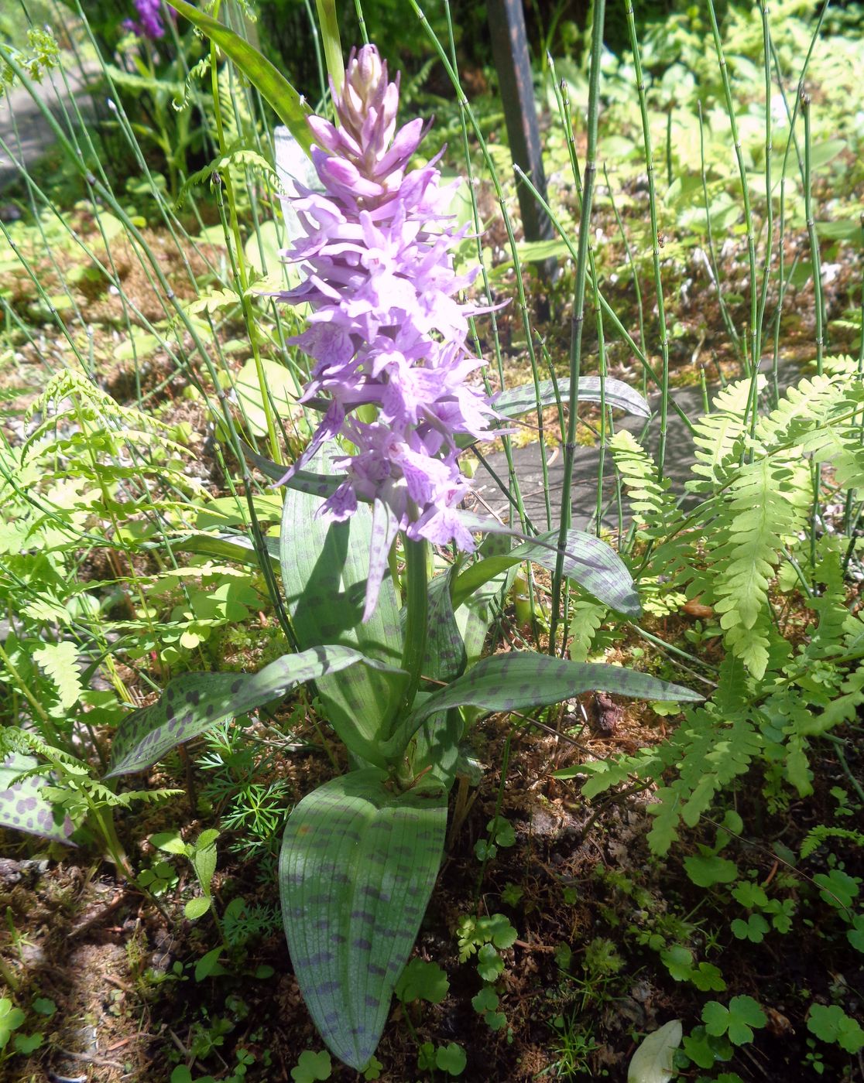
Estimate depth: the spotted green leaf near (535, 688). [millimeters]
It's about 232 mm away.

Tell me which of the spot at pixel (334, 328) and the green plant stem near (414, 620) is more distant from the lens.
The green plant stem near (414, 620), I'd say.

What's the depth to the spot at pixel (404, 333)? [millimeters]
I'd say 219 mm.

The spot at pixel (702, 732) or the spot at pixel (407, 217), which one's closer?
The spot at pixel (407, 217) is closer.

